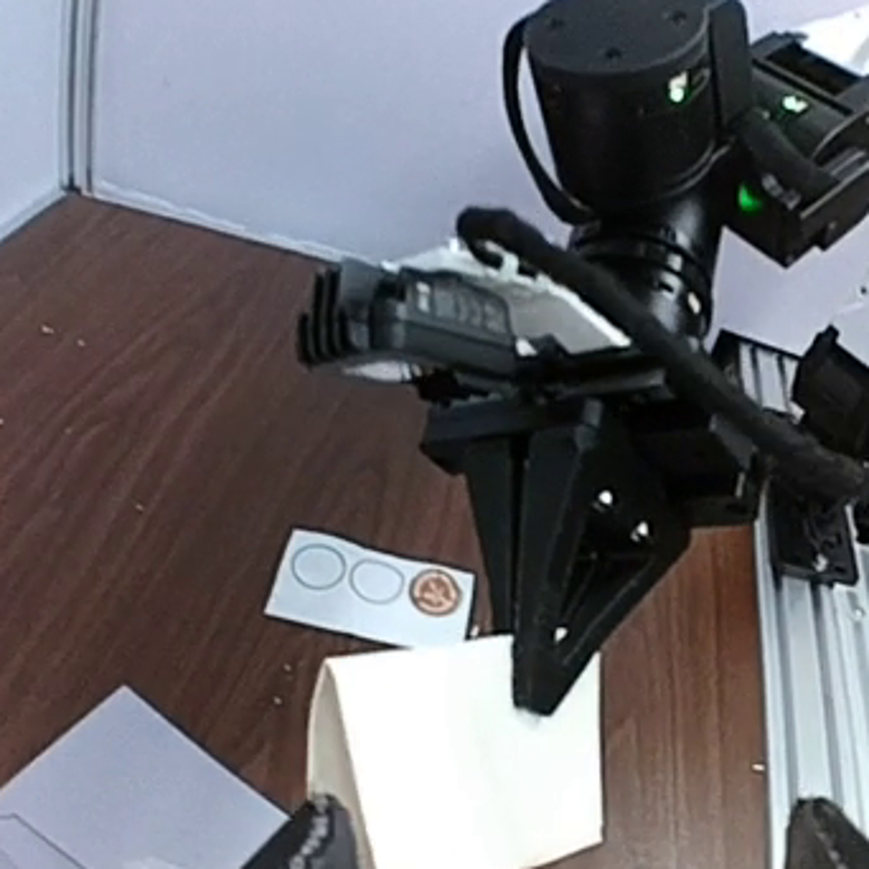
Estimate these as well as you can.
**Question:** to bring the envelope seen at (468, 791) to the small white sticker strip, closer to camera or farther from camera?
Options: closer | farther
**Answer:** farther

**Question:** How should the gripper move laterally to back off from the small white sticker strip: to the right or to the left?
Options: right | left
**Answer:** right

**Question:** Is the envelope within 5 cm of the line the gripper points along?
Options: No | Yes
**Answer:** No

